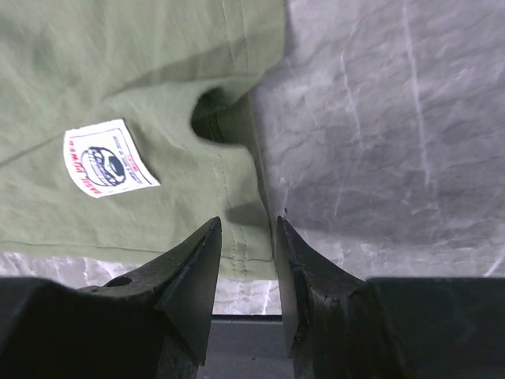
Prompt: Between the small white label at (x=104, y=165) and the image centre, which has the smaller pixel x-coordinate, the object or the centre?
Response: the object

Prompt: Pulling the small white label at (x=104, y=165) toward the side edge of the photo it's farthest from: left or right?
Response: right

